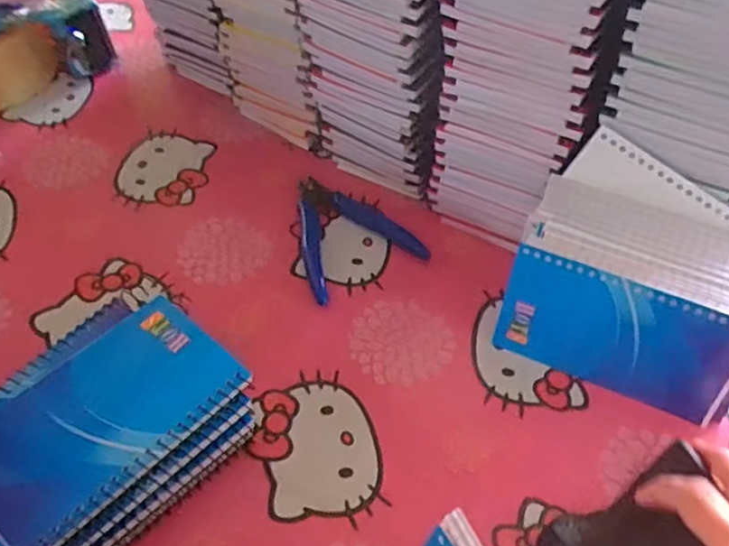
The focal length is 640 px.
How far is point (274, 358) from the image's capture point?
402mm

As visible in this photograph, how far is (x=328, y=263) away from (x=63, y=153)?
0.844 ft

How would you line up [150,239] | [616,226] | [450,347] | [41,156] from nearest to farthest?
[616,226] < [450,347] < [150,239] < [41,156]

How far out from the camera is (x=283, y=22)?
467 mm

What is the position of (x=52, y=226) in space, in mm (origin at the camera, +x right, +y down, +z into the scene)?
(-230, -35, 484)

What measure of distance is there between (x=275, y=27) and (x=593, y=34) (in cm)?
24.0

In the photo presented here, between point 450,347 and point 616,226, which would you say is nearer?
point 616,226

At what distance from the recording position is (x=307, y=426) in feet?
1.229

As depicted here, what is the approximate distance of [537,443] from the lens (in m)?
0.364

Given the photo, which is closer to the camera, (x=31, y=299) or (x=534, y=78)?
(x=534, y=78)

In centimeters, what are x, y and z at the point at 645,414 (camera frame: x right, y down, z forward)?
(16.7, 8.4, 37.0)

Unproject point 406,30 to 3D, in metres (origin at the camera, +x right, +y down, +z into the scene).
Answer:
(0.026, -0.148, 0.391)

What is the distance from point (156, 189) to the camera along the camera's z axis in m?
0.505

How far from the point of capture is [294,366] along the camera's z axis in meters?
0.398

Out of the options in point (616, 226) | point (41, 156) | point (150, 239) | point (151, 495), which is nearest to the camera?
point (151, 495)

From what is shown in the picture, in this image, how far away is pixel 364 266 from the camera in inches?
17.69

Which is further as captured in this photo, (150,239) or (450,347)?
(150,239)

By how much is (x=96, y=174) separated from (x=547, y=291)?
36.6 centimetres

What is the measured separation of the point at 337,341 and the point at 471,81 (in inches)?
7.21

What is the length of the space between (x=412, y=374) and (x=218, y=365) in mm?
119

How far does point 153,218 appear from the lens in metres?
0.489

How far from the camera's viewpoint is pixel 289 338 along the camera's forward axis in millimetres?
413

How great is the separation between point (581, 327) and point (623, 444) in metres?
0.072
